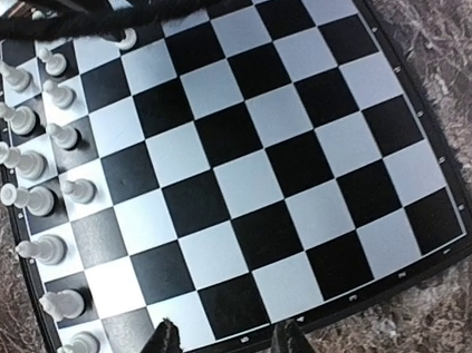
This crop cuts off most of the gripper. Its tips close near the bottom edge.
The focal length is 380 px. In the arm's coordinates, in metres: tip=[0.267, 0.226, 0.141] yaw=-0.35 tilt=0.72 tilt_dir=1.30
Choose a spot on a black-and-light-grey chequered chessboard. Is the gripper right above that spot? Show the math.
Black-and-light-grey chequered chessboard: at (263, 155)
Where the gripper would land: (243, 291)
Gap right in the picture ≈ 0.013 m
Gap up in the picture ≈ 0.078 m
Picture right, in the arm's axes = (cos(yaw), sin(yaw)) = (cos(-0.35), sin(-0.35)) = (0.939, -0.343)
Picture up, in the arm's axes = (-sin(yaw), cos(yaw)) = (0.343, 0.939)
Move = gap right × picture right + gap up × picture up = 0.013 × (0.939, -0.343) + 0.078 × (0.343, 0.939) = (0.039, 0.069) m
Goal = tip + move = (0.267, 0.226) + (0.039, 0.069) = (0.306, 0.295) m
Length of the move = √(0.039² + 0.069²) = 0.079 m
Lined up (within 0.02 m)? 0.079 ≥ 0.02, so no
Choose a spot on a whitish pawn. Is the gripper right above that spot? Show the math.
Whitish pawn: at (20, 118)
Where the gripper would land: (243, 291)
Gap right in the picture ≈ -0.147 m
Gap up in the picture ≈ 0.105 m
Picture right, in the arm's axes = (cos(yaw), sin(yaw)) = (cos(-0.35), sin(-0.35)) = (0.939, -0.343)
Picture up, in the arm's axes = (-sin(yaw), cos(yaw)) = (0.343, 0.939)
Move = gap right × picture right + gap up × picture up = -0.147 × (0.939, -0.343) + 0.105 × (0.343, 0.939) = (-0.102, 0.149) m
Goal = tip + move = (0.267, 0.226) + (-0.102, 0.149) = (0.165, 0.375) m
Length of the move = √((-0.102)² + 0.149²) = 0.181 m
Lined up (within 0.02 m)? 0.181 ≥ 0.02, so no
